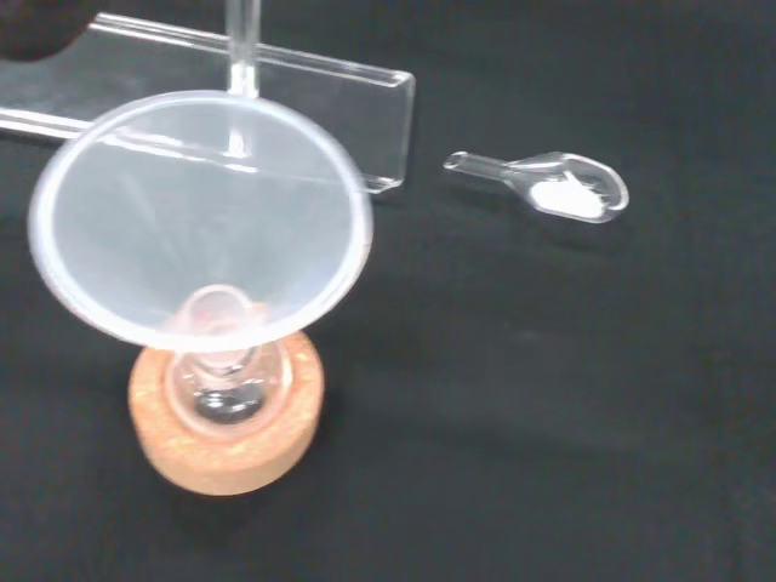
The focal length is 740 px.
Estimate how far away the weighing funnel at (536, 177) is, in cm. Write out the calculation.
Real span ≈ 11.7 cm
Endpoints: (451, 156), (628, 200)
Apparent span = sqrt((628 - 451)^2 + (200 - 156)^2) = 182 px
Depth = focal length * real span / apparent span = 740 * 11.7 / 182 = 47.6 cm
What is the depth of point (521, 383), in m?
0.397
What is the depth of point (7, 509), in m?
0.327
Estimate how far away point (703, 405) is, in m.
0.406
